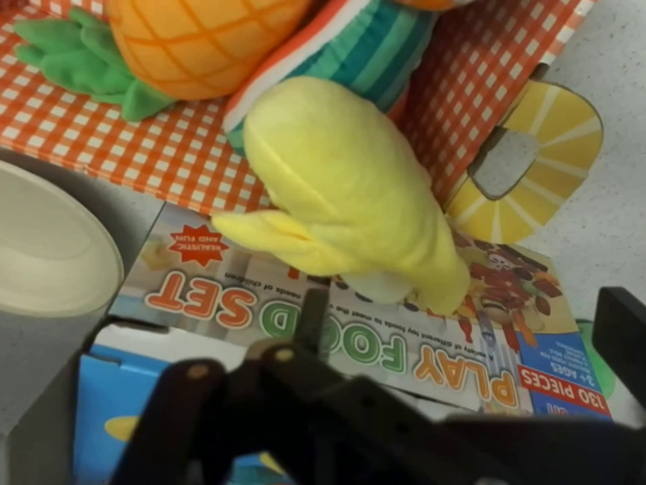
Question: From the camera's view, which of the two is not the leftmost: the pineapple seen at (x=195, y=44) or the pale yellow banana plush toy?
(A) the pale yellow banana plush toy
(B) the pineapple
Answer: (A)

Question: In which direction, leftward or rightward from the camera, would a sideways sweep of the pineapple bring it into contact with the pale yellow banana plush toy?
(A) leftward
(B) rightward
Answer: (B)

Question: Scanning the photo from top to bottom, which of the pale yellow banana plush toy or the pineapple would you reach first?
(A) the pineapple
(B) the pale yellow banana plush toy
Answer: (A)

Question: To push the basket seen at (x=165, y=155) off the nearer of the photo's left and right edges, which side of it do I poke, left or right?
(A) left
(B) right
Answer: (B)

